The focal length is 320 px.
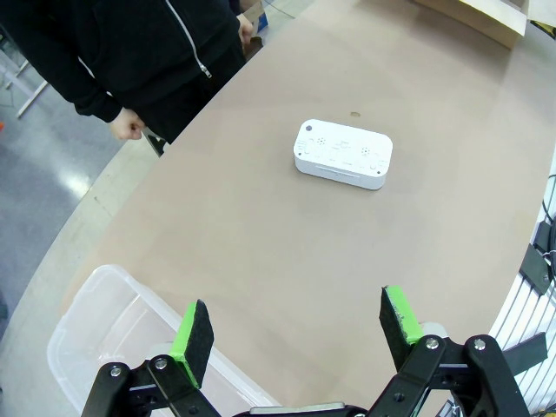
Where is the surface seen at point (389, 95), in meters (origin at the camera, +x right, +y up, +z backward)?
(0.193, 0.202, -0.495)

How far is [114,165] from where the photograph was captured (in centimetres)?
160.9

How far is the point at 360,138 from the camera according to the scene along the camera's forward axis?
0.43 m

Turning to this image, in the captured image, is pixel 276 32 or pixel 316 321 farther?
pixel 276 32

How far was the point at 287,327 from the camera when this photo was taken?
0.41 m

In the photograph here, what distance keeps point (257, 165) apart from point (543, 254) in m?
0.61

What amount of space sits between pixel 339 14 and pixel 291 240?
50.3 centimetres

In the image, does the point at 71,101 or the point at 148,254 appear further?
the point at 71,101

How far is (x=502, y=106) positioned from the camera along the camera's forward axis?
45.7 cm

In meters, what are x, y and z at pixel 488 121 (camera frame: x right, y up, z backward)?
(0.373, 0.162, -0.453)

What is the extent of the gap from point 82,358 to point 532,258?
84.6 centimetres

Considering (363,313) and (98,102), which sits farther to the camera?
(98,102)

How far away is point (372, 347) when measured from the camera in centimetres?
38.1

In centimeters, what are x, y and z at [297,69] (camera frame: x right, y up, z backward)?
(3.6, 26.5, -54.2)

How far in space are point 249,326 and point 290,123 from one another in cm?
32.3

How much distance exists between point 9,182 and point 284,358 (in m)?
2.54

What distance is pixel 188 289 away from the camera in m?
0.45

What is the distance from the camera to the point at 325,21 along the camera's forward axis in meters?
0.58

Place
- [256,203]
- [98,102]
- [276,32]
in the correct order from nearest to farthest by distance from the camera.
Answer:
[256,203] < [98,102] < [276,32]

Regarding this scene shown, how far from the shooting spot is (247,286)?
0.43 meters

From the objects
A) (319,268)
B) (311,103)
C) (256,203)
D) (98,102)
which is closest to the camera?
(319,268)

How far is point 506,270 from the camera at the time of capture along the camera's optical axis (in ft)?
1.24

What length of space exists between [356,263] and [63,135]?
2.19 metres
